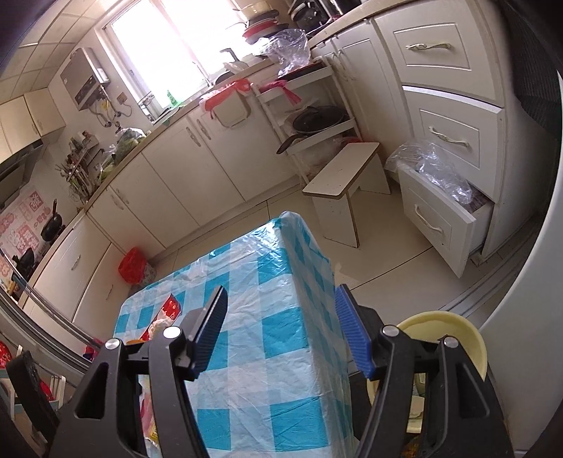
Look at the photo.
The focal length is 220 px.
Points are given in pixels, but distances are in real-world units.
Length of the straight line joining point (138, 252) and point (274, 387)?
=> Around 1594 millimetres.
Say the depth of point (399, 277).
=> Around 636 millimetres.
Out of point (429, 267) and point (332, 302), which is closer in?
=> Point (332, 302).
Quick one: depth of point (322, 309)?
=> Around 428 millimetres.
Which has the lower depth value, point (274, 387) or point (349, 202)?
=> Point (274, 387).
